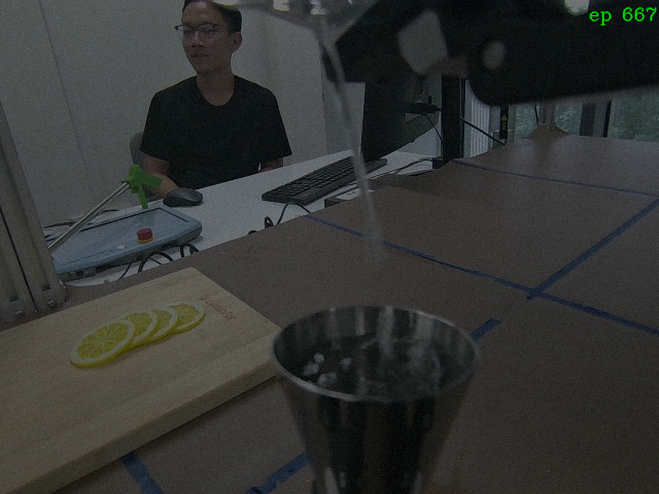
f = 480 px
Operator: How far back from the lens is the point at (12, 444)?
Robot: 13 in
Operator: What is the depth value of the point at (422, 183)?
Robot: 36 in
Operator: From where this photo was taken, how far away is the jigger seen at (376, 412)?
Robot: 4 in
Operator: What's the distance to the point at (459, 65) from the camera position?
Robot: 4 in
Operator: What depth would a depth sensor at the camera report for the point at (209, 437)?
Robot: 14 in
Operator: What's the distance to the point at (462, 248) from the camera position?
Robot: 24 in
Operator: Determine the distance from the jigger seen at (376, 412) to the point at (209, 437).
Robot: 11 in
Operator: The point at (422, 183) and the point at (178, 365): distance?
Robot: 25 in
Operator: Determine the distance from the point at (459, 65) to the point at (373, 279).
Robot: 19 in
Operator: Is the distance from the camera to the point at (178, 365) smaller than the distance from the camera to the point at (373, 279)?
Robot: yes
